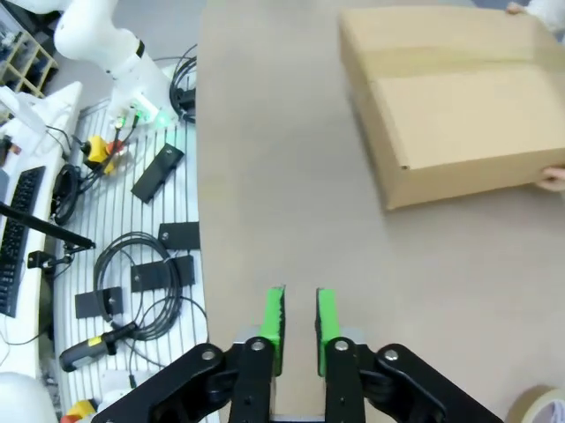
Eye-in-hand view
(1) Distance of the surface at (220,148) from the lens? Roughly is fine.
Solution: 53 cm.
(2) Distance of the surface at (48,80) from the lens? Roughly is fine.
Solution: 242 cm.
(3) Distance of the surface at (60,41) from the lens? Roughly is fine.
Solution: 43 cm.
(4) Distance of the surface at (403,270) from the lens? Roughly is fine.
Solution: 41 cm.
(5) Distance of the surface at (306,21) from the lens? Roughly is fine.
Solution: 61 cm.
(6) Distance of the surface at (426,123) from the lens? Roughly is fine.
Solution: 34 cm.
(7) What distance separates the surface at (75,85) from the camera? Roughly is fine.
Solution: 86 cm.
